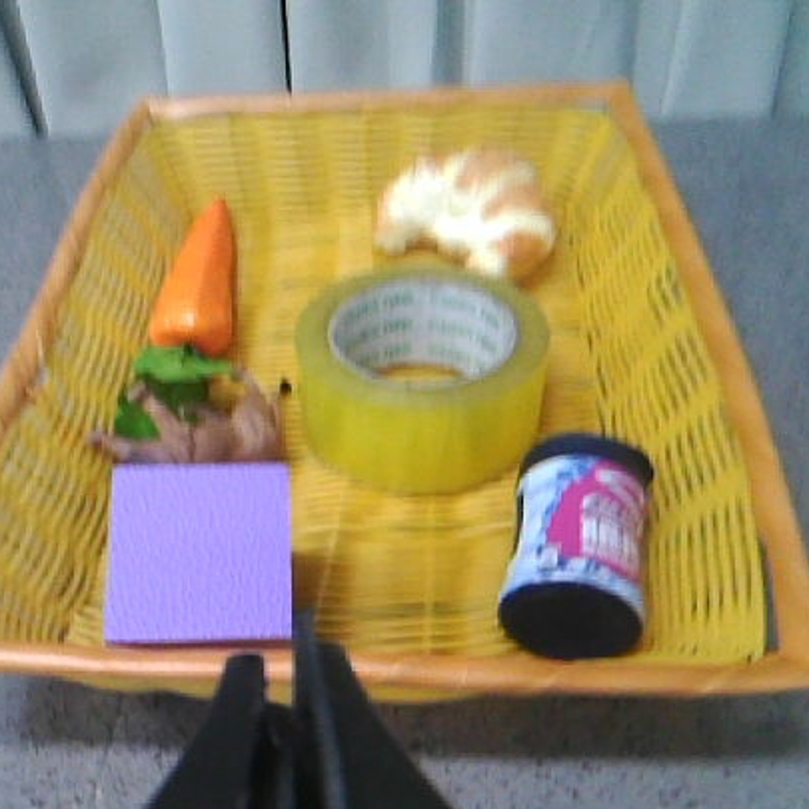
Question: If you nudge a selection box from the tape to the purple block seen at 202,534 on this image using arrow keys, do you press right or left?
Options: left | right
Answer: left

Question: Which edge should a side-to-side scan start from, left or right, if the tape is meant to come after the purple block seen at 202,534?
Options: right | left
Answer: left

